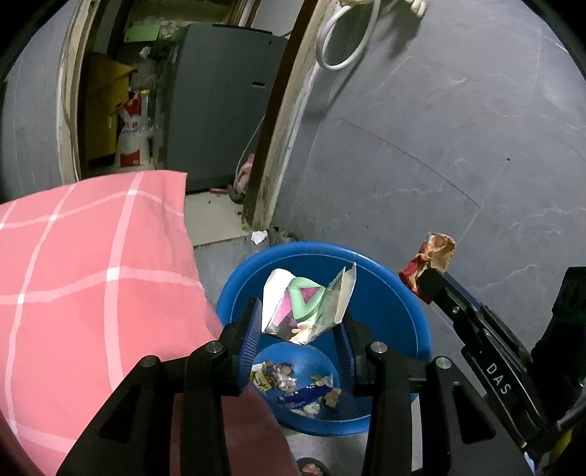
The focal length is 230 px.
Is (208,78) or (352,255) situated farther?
(208,78)

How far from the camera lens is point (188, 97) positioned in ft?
2.281

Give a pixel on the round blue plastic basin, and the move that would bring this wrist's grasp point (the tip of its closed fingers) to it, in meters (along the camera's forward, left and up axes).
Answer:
[410, 304], offset (0.155, -0.168, -0.048)

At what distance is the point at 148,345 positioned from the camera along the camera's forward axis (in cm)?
8.6

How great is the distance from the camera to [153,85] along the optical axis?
91.4cm

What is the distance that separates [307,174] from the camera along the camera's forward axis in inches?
33.16

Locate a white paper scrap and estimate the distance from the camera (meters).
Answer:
[259, 237], 0.932 meters

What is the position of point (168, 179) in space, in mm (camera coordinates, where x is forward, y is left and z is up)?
(223, 146, 78)

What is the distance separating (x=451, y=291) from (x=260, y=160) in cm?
82.6

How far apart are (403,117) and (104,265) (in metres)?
0.674

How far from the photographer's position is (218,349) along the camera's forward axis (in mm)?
73

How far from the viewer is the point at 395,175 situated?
557 millimetres

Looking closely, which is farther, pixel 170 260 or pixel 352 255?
pixel 352 255

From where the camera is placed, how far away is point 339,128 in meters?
0.672

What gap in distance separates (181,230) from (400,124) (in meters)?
0.598

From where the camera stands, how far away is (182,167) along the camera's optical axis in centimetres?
91.2

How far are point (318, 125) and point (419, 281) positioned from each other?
749 mm

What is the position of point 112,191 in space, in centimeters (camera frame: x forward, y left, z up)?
(16.7, 18.3, 5.6)

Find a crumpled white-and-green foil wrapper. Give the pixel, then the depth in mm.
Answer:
(306, 306), 116 mm

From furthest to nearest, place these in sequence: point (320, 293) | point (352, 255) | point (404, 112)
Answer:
point (404, 112) → point (352, 255) → point (320, 293)
